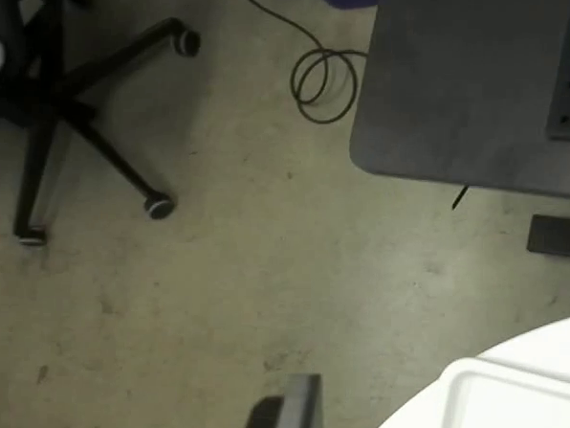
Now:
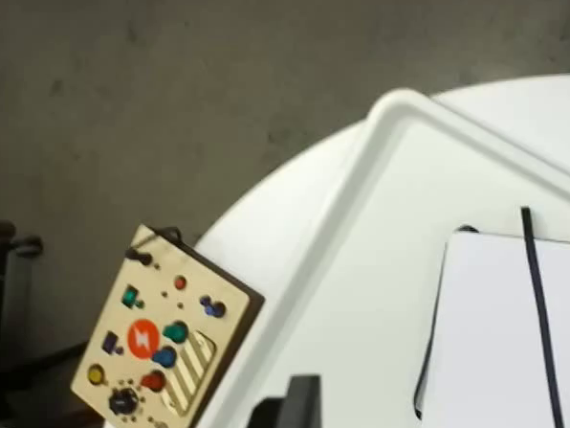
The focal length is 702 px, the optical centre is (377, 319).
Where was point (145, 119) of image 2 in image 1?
[139, 380]
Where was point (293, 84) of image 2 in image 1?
[273, 312]
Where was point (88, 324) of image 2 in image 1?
out of view
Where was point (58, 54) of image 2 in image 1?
[38, 343]
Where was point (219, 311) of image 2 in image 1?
out of view
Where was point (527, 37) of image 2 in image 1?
[474, 218]
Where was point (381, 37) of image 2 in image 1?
[342, 251]
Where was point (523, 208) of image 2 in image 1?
out of view
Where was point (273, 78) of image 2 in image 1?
[252, 311]
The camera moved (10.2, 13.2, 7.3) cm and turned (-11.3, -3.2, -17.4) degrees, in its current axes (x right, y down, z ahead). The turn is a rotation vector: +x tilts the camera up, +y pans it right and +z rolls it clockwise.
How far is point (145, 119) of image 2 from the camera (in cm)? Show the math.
Match in image 1: (139, 380)
Lens distortion: small
Without the rotation = (139, 380) rotated by (11.3, 3.2, 17.4) degrees = (193, 175)
Disparity in y = 175 - 119 = 56 px
Pixels from centre = 175 - 319 = -144 px
Depth = (focal length × move down - pixels from centre × move ahead) / disparity = (702 × 13.2 - (-144) × 7.3) / 56 = (9266.4 - (-1051.2)) / 56 = 10317.6 / 56 = 184.2 cm
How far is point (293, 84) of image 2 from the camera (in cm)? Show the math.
Match in image 1: (273, 312)
Lens distortion: small
Without the rotation = (273, 312) rotated by (11.3, 3.2, 17.4) degrees = (338, 148)
Disparity in y = 148 - 84 = 64 px
Pixels from centre = 148 - 319 = -171 px
Depth = (focal length × move down - pixels from centre × move ahead) / disparity = (702 × 13.2 - (-171) × 7.3) / 64 = (9266.4 - (-1248.3)) / 64 = 10514.7 / 64 = 164.3 cm
